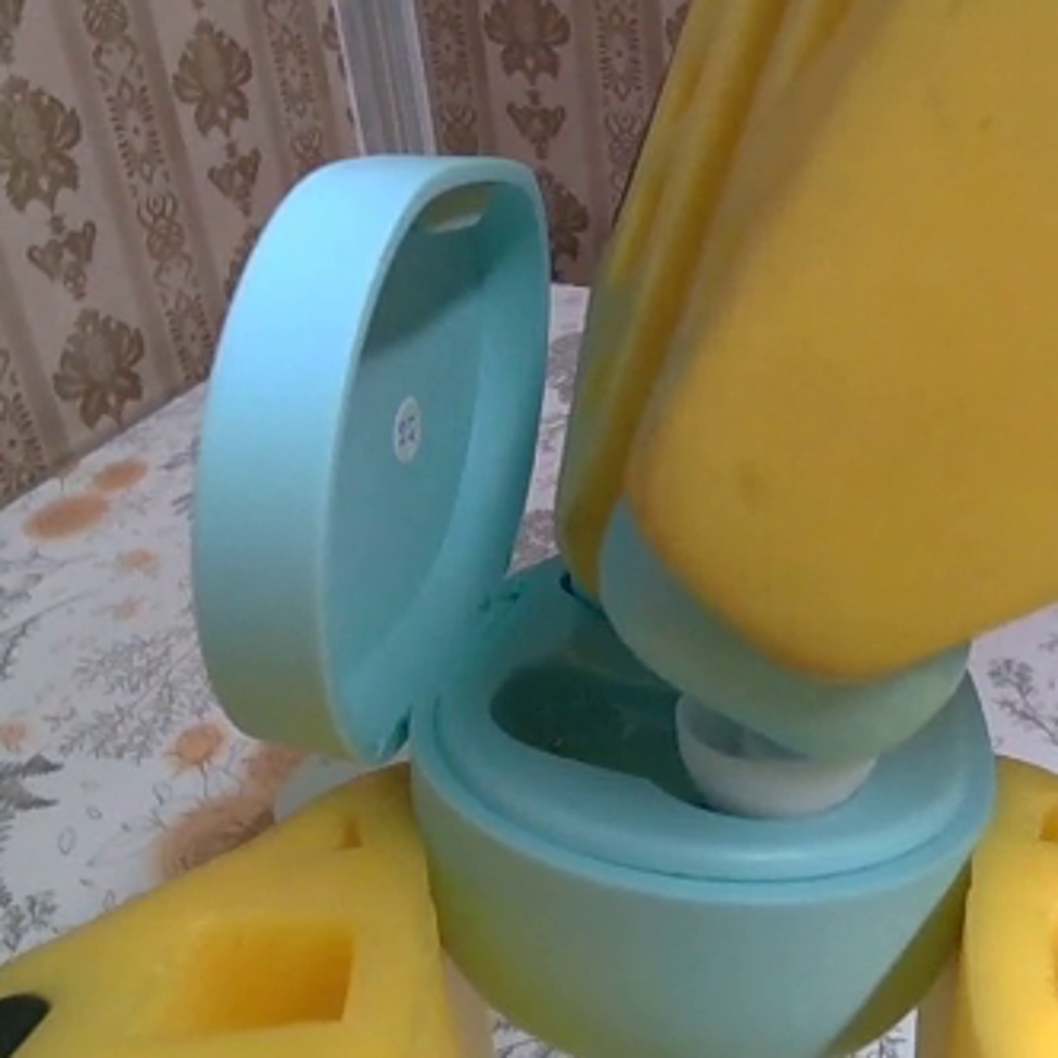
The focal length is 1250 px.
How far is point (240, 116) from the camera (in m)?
0.81
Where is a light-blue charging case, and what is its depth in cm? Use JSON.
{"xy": [680, 944], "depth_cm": 6.7}
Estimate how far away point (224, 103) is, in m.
0.80
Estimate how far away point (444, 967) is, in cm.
7.3
